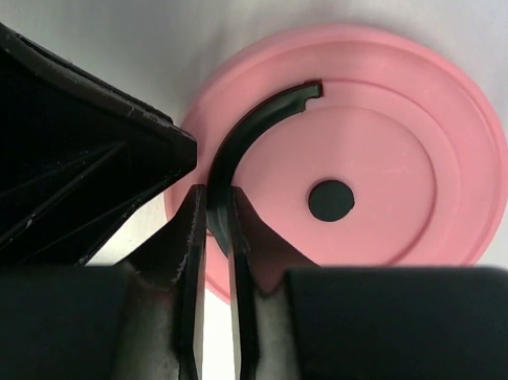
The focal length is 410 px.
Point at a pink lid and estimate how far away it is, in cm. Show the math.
Position in the image: (402, 132)
Opposite edges: (198, 98), (506, 198)
Size in pixels = √((506 - 198)² + (198 - 98)²) = 324 px
Actual size ≈ 11.5 cm
Distance from the camera = focal length × actual size / size in pixels = 410 × 11.5 / 324 = 14.6 cm
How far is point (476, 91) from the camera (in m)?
0.132
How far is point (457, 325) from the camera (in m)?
0.031
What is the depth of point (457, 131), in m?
0.137
